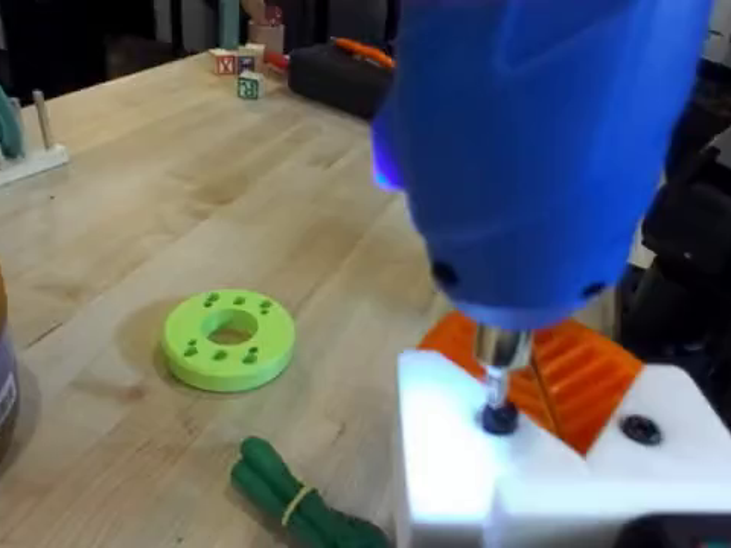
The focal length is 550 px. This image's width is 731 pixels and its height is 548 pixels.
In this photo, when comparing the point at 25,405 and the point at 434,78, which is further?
the point at 25,405

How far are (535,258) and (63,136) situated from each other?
0.679 m

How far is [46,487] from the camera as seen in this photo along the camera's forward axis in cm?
29.7

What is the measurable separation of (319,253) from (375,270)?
0.056m

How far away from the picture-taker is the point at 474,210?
0.288 ft

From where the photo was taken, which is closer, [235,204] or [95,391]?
[95,391]

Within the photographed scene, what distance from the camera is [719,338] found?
1.415ft

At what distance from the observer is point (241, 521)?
0.296 metres

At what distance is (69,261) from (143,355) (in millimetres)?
133

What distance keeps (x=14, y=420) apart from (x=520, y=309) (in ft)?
1.038

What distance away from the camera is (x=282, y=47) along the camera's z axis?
98.5 cm

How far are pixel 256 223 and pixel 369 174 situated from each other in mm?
185

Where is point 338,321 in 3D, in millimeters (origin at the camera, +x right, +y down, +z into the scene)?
(-21, 38, 440)

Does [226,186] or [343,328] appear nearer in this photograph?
[343,328]

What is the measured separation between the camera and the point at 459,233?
91 millimetres

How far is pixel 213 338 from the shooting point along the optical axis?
1.316 feet

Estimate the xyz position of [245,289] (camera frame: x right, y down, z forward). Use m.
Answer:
(-0.098, 0.013, 0.458)

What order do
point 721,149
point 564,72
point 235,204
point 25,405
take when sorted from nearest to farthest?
1. point 564,72
2. point 25,405
3. point 721,149
4. point 235,204

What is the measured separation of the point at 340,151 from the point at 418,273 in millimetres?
272

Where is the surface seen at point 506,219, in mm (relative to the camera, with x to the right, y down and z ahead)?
(22, -8, 86)

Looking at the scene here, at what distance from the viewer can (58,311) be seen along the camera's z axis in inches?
16.04

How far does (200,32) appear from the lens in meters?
2.952

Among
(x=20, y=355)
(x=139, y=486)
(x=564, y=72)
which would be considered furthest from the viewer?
(x=20, y=355)
